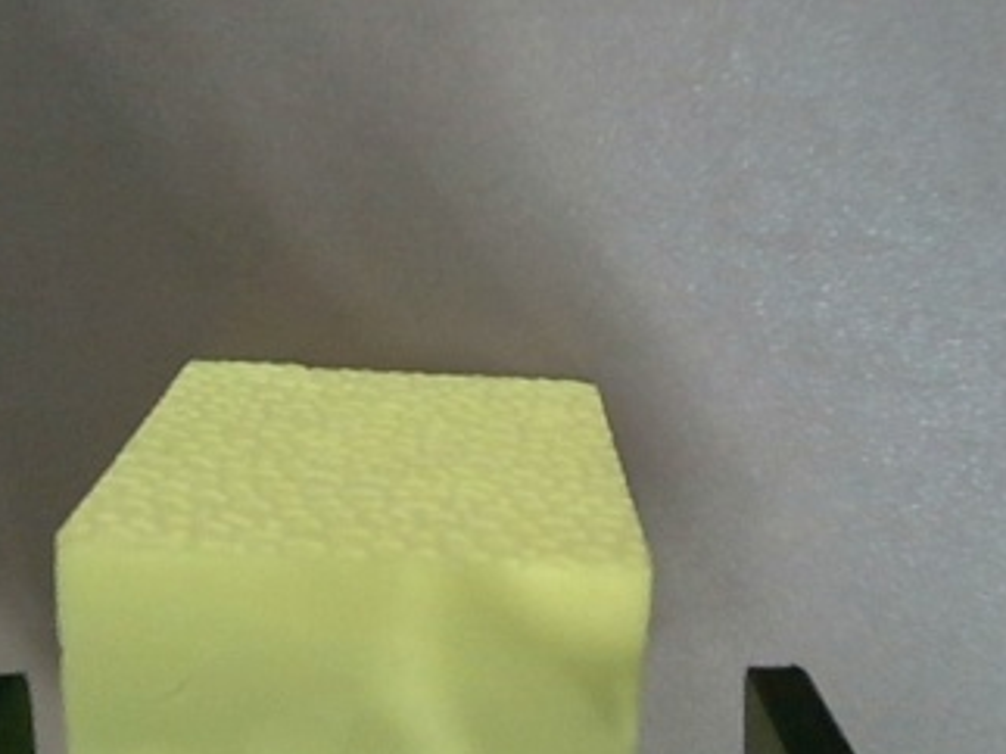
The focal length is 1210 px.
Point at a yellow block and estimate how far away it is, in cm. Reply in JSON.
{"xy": [356, 593], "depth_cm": 11.9}
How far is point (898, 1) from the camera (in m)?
0.17
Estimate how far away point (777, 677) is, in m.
0.14
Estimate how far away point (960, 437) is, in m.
0.18
